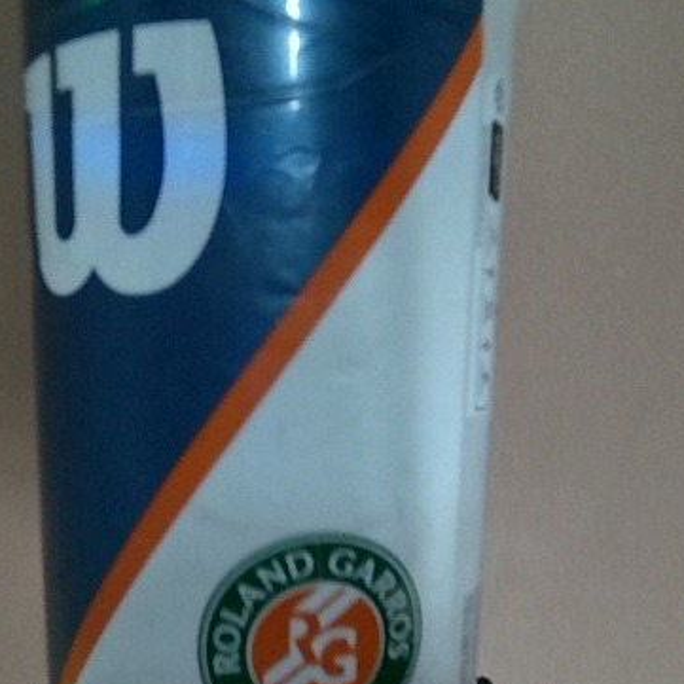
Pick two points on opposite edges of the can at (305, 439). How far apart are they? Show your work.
Real size ≈ 6.3 cm
Endpoints: (40, 439), (487, 439)
Apparent size = 487 − 40 = 447 px
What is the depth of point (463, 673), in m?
0.110
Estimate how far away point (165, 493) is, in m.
0.092
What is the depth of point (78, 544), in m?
0.099
